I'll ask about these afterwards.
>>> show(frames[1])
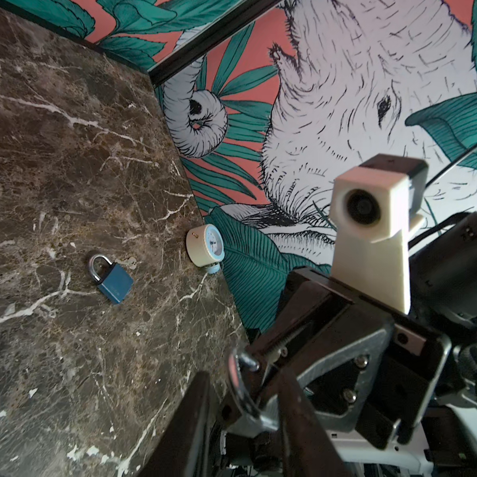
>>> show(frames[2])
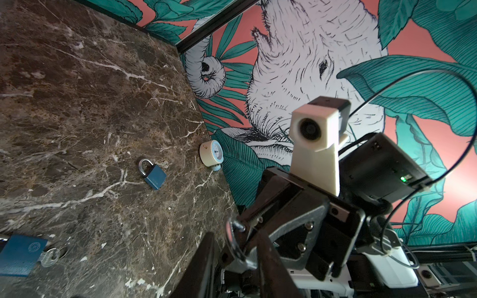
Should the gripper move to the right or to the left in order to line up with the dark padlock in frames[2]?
left

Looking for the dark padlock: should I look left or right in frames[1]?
left

